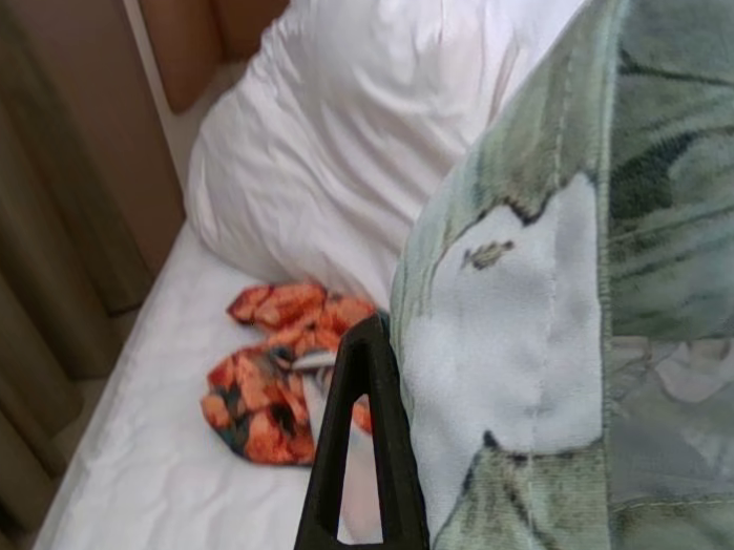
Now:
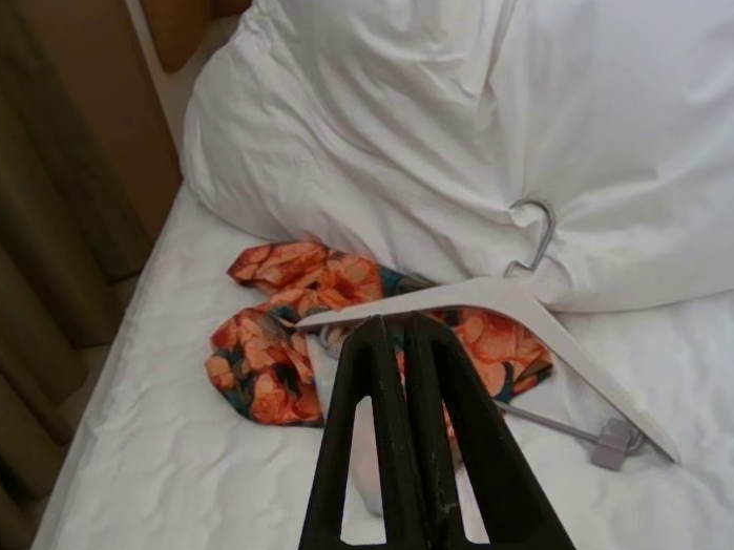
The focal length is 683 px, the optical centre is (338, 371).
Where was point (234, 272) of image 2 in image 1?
[233, 311]
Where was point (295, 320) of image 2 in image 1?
[292, 360]
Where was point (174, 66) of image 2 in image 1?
[182, 107]
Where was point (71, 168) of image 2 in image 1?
[77, 202]
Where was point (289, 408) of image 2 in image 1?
[283, 448]
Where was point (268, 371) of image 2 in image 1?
[263, 410]
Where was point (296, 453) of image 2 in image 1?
[288, 494]
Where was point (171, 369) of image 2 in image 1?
[167, 406]
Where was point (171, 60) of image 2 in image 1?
[179, 101]
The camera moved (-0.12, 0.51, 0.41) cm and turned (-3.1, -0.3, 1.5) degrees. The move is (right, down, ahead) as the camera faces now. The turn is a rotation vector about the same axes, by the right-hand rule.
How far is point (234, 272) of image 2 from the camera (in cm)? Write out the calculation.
In image 1: (233, 311)
Lens distortion: small
Corrected for the turn = (233, 311) rotated by (3.1, 0.3, -1.5) degrees = (234, 276)
Disparity in y = 276 - 272 = 4 px, too small to triangulate
Depth by eye ≈ 95.3 cm
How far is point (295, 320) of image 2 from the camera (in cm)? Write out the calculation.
In image 1: (292, 360)
Lens distortion: small
Corrected for the turn = (292, 360) rotated by (3.1, 0.3, -1.5) degrees = (295, 324)
Disparity in y = 324 - 320 = 4 px, too small to triangulate
Depth by eye ≈ 84.5 cm
